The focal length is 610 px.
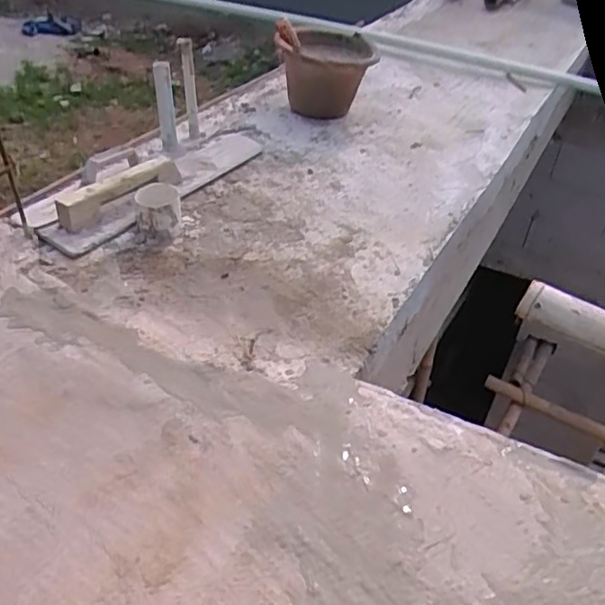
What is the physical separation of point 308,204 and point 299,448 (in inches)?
23.55

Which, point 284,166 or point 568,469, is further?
point 284,166

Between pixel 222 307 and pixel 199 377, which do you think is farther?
pixel 222 307

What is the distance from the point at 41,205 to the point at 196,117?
1.395 ft

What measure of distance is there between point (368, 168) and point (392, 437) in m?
0.77

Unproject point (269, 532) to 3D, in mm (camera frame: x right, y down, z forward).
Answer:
(-34, 240, 639)

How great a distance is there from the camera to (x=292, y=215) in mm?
1174

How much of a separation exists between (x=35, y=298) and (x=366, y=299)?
50.6cm

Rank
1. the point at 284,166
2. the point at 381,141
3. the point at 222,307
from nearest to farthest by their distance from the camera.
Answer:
the point at 222,307 → the point at 284,166 → the point at 381,141

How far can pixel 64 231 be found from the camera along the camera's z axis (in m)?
1.09

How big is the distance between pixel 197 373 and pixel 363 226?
48.8cm

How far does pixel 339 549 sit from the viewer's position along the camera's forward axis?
631 millimetres

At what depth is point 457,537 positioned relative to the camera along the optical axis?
0.65 m

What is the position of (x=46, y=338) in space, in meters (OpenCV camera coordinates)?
(-0.354, 0.049, 0.846)

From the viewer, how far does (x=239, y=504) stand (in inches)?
26.12

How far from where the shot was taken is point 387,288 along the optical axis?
1011 millimetres

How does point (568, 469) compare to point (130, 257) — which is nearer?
point (568, 469)

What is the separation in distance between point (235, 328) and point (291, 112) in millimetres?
754

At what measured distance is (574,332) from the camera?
2.861 ft

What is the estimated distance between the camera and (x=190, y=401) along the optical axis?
0.77 metres

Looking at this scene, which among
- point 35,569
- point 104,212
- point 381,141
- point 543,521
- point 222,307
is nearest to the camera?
point 35,569

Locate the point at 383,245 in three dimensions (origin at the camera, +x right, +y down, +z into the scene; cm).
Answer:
(14.8, -10.4, 111.6)

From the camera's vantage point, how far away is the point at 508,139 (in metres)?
1.49
